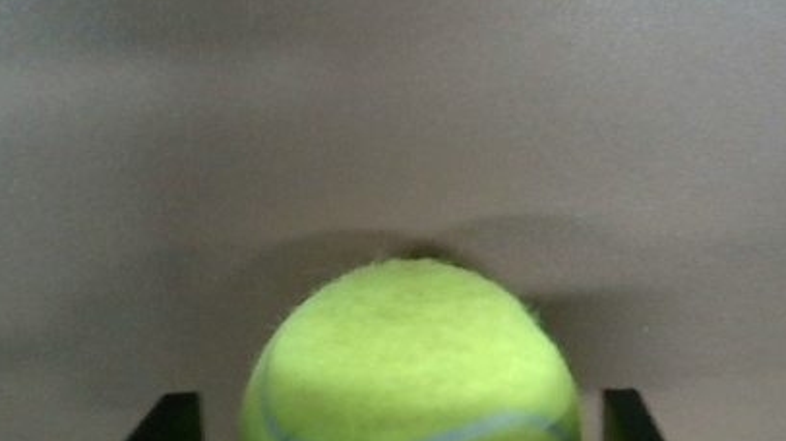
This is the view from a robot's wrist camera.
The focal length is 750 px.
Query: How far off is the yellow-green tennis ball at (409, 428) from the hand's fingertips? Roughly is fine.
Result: 5 centimeters
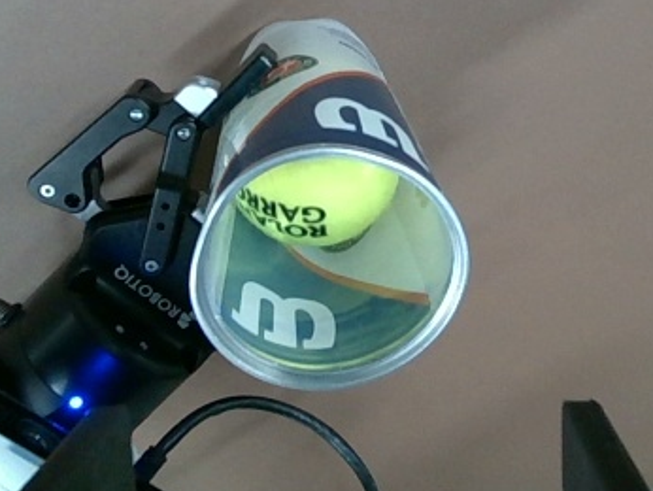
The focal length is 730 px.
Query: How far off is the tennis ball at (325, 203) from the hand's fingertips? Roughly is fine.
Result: 9 centimeters
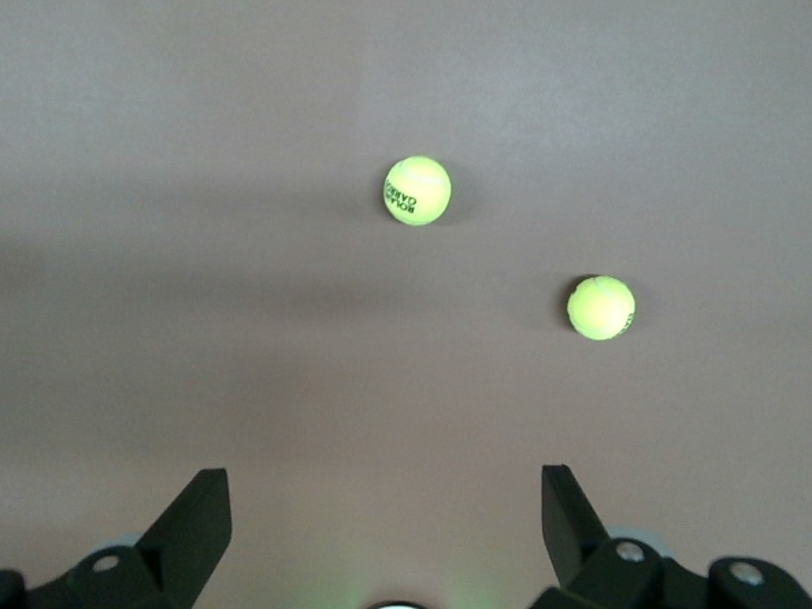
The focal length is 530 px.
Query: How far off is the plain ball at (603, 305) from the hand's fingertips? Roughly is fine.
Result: 42 centimeters
